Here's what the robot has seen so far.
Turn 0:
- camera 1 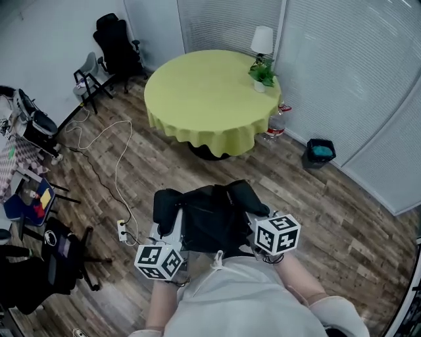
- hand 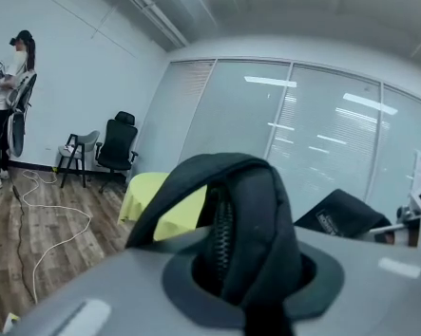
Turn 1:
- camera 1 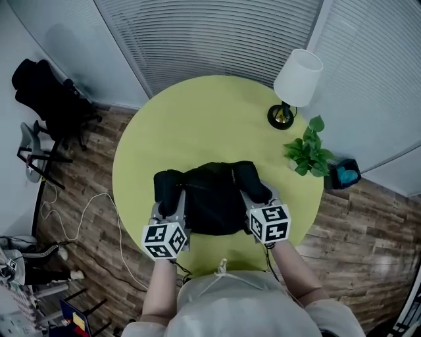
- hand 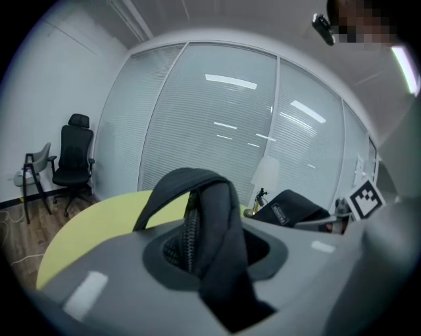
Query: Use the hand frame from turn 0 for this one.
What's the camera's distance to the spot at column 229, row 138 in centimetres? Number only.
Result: 166
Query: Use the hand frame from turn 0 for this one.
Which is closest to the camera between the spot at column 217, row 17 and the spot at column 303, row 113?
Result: spot at column 303, row 113
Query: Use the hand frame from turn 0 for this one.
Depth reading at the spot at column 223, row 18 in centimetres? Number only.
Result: 190
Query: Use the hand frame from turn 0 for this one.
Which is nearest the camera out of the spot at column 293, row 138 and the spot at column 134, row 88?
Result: spot at column 293, row 138
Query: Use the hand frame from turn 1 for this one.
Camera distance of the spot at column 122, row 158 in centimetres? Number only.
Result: 91
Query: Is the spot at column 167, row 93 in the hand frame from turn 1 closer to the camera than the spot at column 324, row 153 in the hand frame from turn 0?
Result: Yes.
